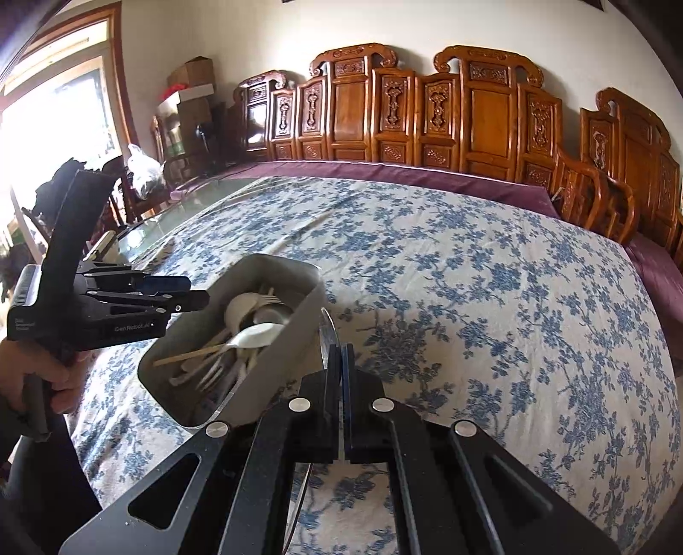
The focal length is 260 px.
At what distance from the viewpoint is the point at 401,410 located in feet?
0.248

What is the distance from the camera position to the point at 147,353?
0.677ft

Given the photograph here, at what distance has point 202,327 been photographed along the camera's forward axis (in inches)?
10.67

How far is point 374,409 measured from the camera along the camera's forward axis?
76mm

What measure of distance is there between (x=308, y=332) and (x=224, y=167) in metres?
1.798

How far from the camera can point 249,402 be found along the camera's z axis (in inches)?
7.57

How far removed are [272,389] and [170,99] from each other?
6.948ft

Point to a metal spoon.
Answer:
(328, 331)

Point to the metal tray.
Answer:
[299, 308]

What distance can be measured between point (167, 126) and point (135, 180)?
465 mm

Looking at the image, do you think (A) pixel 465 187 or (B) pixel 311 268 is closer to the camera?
(B) pixel 311 268

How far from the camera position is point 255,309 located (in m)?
0.281

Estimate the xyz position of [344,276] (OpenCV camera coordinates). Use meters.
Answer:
(0.006, -0.016, 0.349)

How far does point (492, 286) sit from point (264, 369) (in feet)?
0.943

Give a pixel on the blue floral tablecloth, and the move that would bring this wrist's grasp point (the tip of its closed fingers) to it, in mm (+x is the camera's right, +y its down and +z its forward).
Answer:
(491,278), offset (204, -50, 186)

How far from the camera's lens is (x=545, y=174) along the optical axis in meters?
0.797

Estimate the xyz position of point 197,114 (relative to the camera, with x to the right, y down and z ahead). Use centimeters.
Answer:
(-106.0, -129.0, 142.4)

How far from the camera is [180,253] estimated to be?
1.531ft

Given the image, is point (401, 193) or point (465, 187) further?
point (465, 187)

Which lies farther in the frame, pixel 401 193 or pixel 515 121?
pixel 515 121
